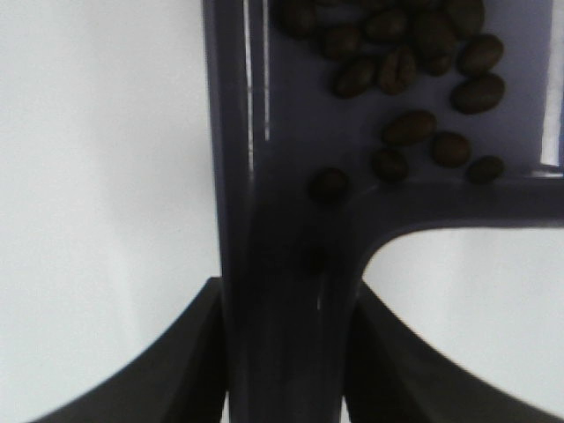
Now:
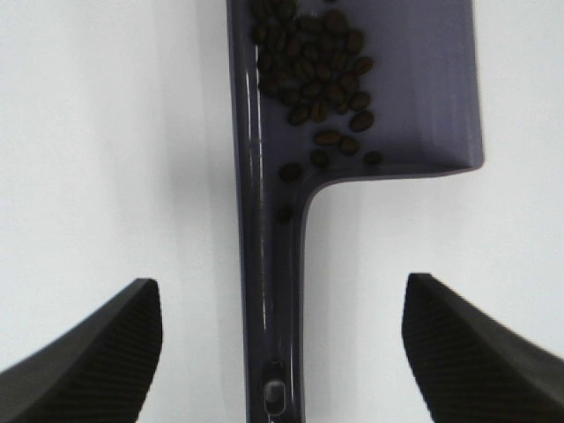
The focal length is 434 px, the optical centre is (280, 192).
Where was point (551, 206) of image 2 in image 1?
out of view
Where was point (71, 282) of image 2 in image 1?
[78, 157]
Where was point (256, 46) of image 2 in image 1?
out of view
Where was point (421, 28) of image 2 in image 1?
out of view
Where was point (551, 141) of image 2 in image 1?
out of view
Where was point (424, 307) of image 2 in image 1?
on the gripper
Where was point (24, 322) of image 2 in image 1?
[24, 203]
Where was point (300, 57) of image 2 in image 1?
out of view
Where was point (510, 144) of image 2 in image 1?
out of view
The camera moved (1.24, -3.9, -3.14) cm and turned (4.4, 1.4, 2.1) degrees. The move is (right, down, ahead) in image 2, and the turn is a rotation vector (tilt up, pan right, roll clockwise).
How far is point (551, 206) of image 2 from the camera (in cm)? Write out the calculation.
In image 1: out of view, so can't triangulate
Estimated depth ≈ 21.6 cm
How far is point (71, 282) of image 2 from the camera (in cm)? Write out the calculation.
In image 1: (78, 157)
Lens distortion: small
Corrected for the turn = (78, 157) rotated by (-4.4, -1.4, -2.1) degrees = (65, 198)
Shift in y = 198 − 282 = -84 px
Pixels from centre = 198 − 192 = 6 px
Depth = (focal length × move down − pixels from centre × move ahead) ÷ shift = (434 × (-3.9) − 6 × (-3.14)) ÷ (-84) = (-1692.6 − (-18.84)) ÷ (-84) = -1673.76 ÷ (-84) = 19.9 cm
